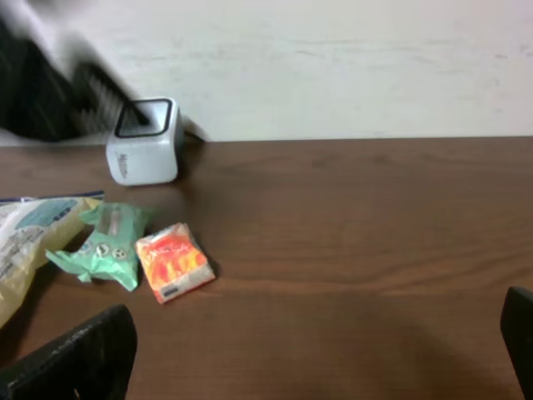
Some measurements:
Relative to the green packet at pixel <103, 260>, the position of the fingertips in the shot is lower.
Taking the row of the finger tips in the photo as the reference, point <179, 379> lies below it.
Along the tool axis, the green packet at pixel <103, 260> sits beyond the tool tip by 7.8 inches.
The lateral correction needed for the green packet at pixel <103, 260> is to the left.
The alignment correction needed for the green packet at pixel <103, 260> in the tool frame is 7.4 inches to the left and 4.5 inches down.
